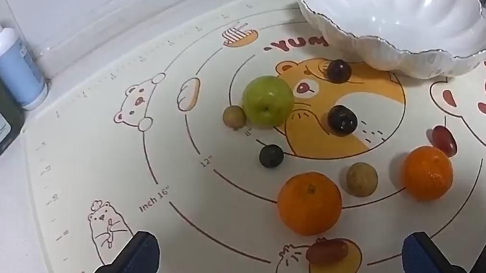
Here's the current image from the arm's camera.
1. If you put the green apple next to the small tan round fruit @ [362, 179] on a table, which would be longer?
green apple
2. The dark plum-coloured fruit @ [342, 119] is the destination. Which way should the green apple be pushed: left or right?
right
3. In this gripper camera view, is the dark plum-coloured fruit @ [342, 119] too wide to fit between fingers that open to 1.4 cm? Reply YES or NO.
YES.
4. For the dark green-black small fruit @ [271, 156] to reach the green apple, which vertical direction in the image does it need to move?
up
